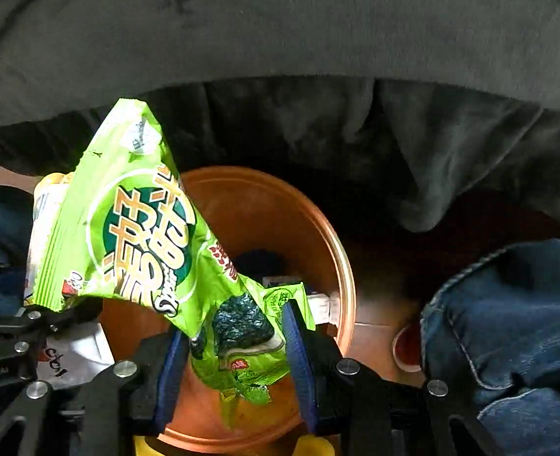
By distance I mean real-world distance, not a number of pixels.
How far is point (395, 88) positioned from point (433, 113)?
0.027 meters

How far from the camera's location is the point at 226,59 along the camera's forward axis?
0.147 m

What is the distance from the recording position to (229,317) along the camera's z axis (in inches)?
4.29

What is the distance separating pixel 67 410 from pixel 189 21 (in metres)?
0.166

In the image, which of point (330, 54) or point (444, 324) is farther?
point (444, 324)

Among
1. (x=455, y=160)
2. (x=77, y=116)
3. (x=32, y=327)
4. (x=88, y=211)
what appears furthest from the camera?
(x=77, y=116)

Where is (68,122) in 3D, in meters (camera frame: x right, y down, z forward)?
(-0.203, -0.107, 0.231)

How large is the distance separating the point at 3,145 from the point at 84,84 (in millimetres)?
227

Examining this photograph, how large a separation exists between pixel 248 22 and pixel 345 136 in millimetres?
110

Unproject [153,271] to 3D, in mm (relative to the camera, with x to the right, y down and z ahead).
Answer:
(-37, 13, 84)

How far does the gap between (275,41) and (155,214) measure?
0.352ft

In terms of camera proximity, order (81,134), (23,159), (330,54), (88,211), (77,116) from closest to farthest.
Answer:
(88,211) → (330,54) → (77,116) → (81,134) → (23,159)

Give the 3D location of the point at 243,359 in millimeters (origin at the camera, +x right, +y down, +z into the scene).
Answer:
(-14, 53, 114)

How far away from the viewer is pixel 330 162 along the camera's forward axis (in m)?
0.248

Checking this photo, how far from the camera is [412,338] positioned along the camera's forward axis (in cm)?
40.7

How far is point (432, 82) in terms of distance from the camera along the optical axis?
5.23 inches

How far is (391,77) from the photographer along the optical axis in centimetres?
14.0

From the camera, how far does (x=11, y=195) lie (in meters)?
0.251

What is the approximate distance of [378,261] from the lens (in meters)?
0.454

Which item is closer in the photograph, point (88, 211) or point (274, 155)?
point (88, 211)

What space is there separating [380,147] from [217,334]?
0.170 meters

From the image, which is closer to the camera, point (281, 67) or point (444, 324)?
point (281, 67)

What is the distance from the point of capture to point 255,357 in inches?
4.51
